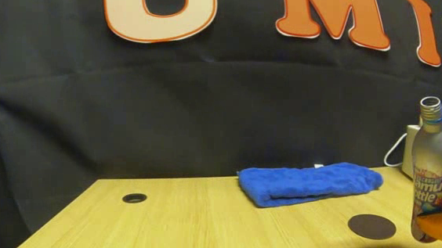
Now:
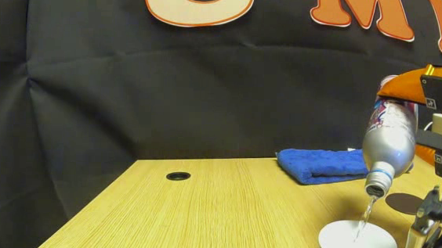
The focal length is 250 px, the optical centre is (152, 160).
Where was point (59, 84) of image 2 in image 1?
[19, 102]
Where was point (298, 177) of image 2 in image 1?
[255, 199]
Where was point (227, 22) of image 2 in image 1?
[187, 36]
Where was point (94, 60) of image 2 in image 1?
[53, 78]
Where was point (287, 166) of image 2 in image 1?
[246, 187]
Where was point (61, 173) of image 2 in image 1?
[23, 191]
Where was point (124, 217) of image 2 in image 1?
[74, 242]
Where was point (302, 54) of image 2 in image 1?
[267, 69]
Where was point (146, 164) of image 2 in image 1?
[105, 184]
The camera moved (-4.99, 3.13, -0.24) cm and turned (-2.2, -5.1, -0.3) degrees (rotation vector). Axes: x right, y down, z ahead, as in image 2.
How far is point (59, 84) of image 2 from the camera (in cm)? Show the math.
In image 1: (19, 102)
Lens distortion: too large to triangulate
Depth by eye ≈ 58.6 cm
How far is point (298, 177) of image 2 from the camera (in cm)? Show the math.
In image 1: (255, 199)
Lens distortion: too large to triangulate
Depth by eye ≈ 45.2 cm
